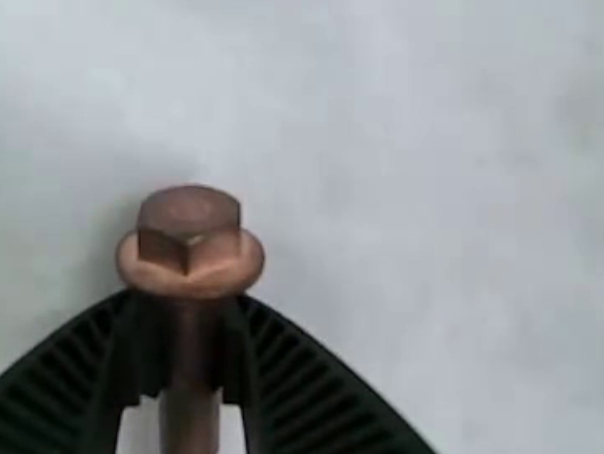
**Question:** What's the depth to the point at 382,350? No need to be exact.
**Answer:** about 5 in

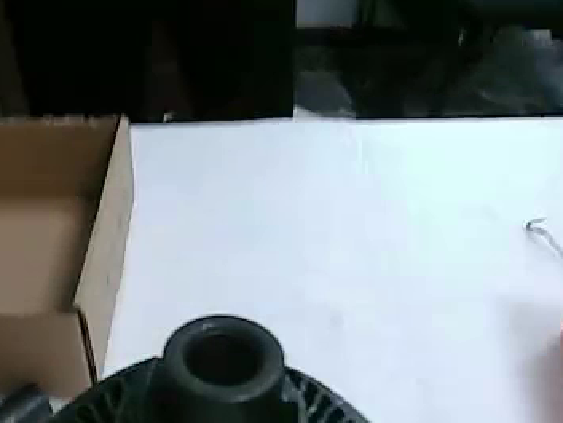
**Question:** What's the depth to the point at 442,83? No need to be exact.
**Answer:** about 61 in

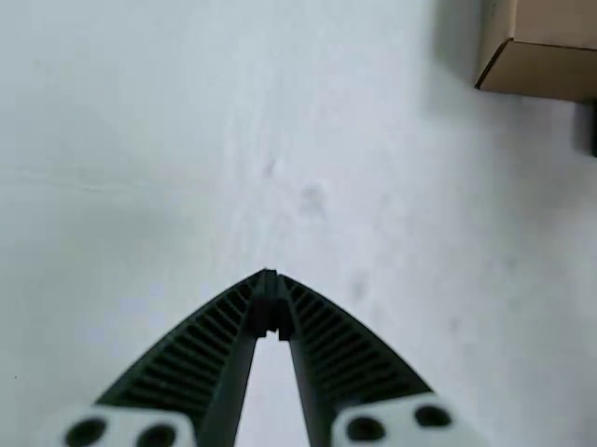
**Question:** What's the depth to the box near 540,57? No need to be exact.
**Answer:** about 9 in

